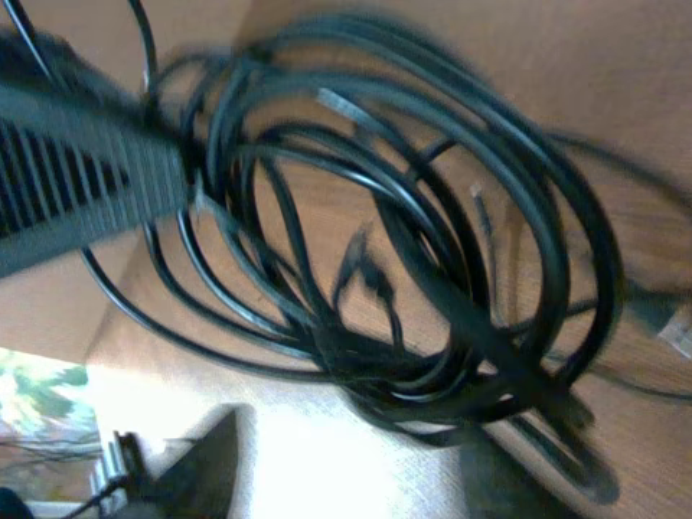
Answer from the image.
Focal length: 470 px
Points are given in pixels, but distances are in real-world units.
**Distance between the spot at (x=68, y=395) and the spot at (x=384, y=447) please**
The distance is about 102.0 in.

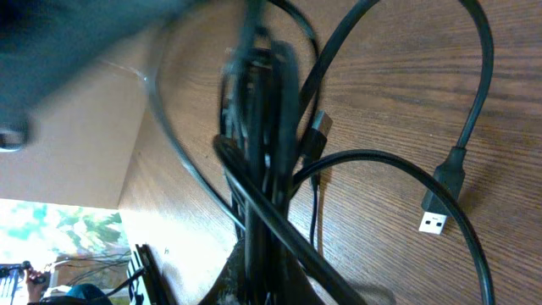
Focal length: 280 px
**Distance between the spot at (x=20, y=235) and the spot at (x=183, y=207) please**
The distance is about 93.7 in.

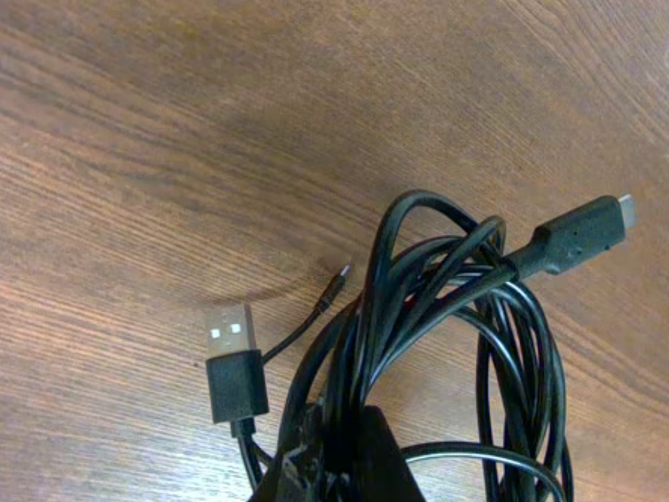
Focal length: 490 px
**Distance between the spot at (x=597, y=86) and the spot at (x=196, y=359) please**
The distance is about 11.2 in.

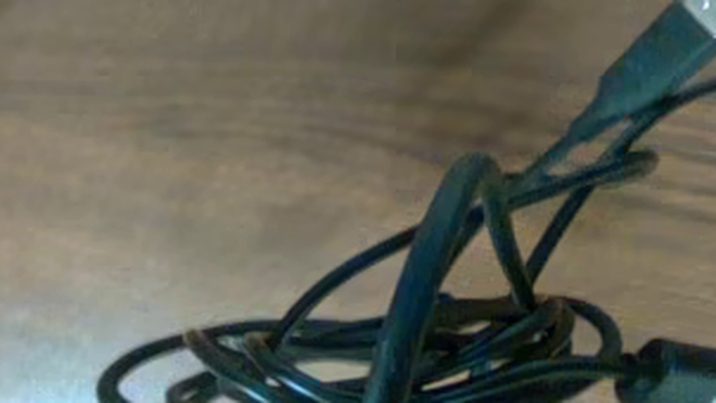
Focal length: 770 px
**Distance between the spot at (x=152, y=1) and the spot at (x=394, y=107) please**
The distance is about 5.9 in.

